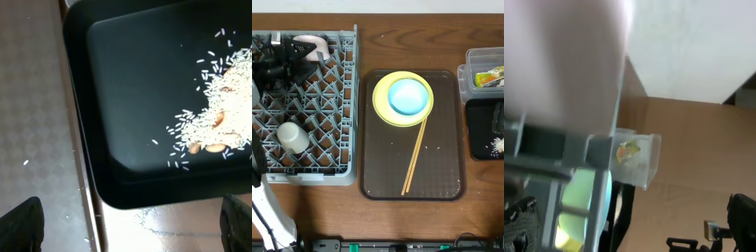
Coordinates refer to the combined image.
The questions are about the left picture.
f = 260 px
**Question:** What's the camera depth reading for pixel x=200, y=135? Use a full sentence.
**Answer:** From where the picture was taken, pixel x=200, y=135 is about 25.5 cm away.

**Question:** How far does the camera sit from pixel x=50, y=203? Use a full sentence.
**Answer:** The picture puts pixel x=50, y=203 at a depth of 28.6 cm.

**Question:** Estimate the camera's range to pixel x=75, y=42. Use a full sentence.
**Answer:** Pixel x=75, y=42 is at a depth of 24.0 cm.

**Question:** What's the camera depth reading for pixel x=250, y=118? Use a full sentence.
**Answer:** Pixel x=250, y=118 lies at roughly 24.7 cm from the camera.

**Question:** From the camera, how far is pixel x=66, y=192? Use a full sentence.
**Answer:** By my estimate, pixel x=66, y=192 is 28.2 cm from the camera.

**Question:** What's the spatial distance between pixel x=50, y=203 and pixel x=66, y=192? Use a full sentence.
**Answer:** Measured point to point, pixel x=50, y=203 and pixel x=66, y=192 are 2.3 cm apart.

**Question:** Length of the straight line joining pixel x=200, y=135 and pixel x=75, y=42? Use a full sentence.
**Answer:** Pixel x=75, y=42 lies at a distance from pixel x=200, y=135 of about 14.8 cm.

